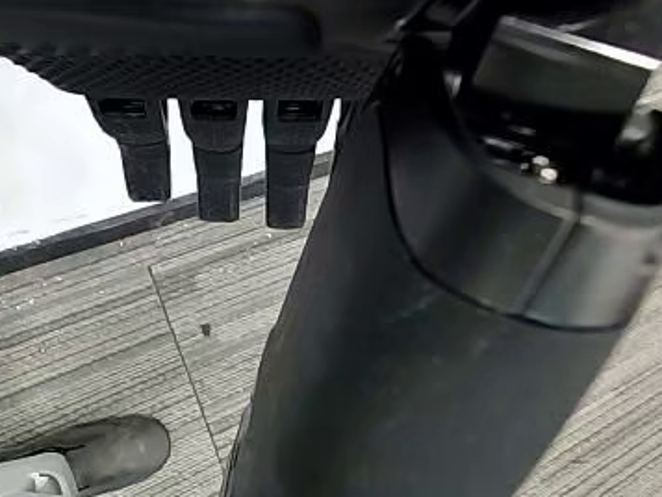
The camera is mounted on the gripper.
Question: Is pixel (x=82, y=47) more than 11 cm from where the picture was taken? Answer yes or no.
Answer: No.

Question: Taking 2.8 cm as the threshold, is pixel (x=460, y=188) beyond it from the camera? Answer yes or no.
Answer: Yes.

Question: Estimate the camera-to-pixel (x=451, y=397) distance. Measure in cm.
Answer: 6.7 cm.

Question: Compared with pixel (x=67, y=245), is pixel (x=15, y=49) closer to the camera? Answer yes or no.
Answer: Yes.

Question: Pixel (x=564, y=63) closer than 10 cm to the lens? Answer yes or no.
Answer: Yes.

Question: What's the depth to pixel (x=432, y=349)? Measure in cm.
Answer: 6.4 cm.

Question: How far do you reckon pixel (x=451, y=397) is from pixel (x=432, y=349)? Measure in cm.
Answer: 0.7 cm.

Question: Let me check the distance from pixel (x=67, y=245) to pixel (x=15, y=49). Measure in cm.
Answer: 56.5 cm.

